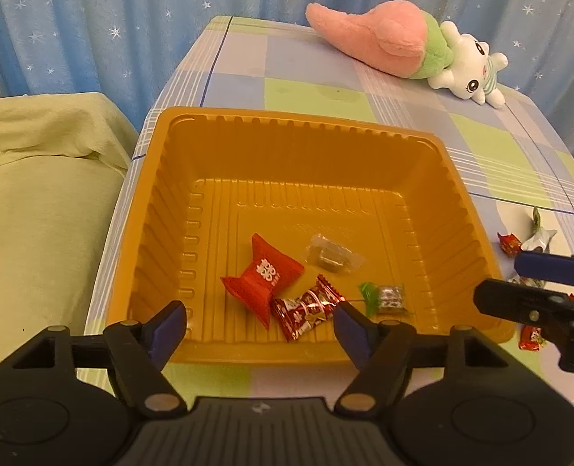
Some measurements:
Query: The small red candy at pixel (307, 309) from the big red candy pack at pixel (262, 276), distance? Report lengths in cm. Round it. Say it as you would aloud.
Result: four centimetres
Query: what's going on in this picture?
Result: a black gripper is held over an orange tray with a few small wrapped candies in it, on a checkered tablecloth with plush toys behind and more candies off to the right.
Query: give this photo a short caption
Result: wrapped candies in an orange tray
